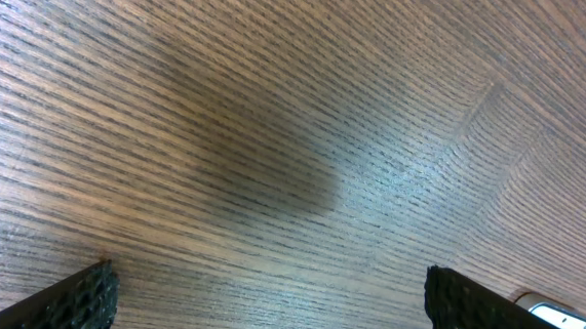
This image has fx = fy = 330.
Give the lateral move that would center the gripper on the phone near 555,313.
right: 14.9 centimeters

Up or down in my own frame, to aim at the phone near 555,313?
down

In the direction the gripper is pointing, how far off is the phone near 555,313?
5.2 centimeters

